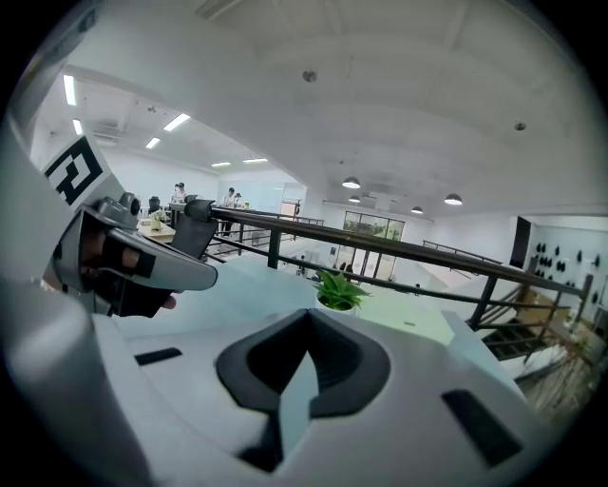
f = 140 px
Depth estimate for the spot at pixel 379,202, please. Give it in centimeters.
About 592.4 cm from the camera.
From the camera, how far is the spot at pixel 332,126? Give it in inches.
I'd estimate 123.2 in.
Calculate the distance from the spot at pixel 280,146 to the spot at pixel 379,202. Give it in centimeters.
I get 488.1 cm.
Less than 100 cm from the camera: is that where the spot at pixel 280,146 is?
nope
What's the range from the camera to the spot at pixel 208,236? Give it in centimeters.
Looks like 83.6 cm.
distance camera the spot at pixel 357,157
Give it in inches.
Around 165.7 in.
